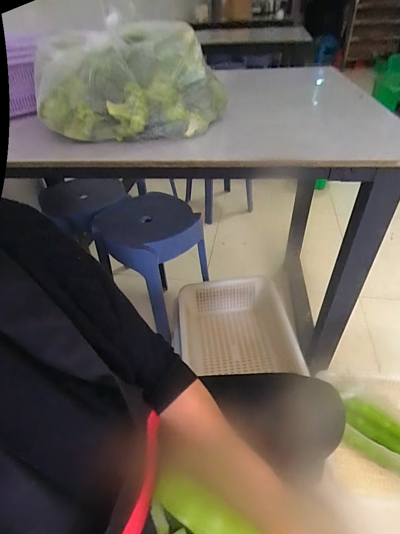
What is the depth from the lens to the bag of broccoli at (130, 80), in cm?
49.9
